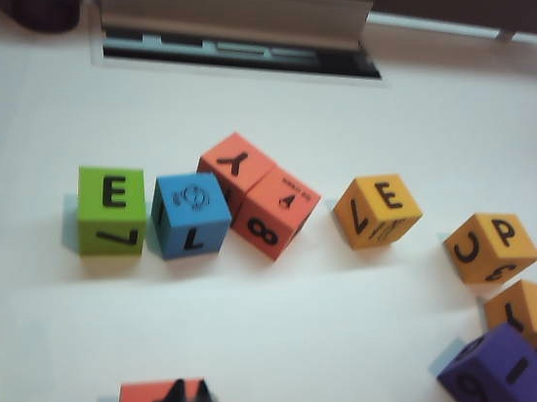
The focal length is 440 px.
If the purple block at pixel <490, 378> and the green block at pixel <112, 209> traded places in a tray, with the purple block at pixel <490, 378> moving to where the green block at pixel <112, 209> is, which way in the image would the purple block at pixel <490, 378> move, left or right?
left

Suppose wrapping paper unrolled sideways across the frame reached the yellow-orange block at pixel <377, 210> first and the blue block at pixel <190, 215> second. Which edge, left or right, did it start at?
right

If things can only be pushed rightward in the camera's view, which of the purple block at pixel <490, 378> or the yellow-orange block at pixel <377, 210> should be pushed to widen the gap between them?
the purple block

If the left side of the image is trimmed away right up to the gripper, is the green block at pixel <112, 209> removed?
yes

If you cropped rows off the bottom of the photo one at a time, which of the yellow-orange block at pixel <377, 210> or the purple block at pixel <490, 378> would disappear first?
the purple block

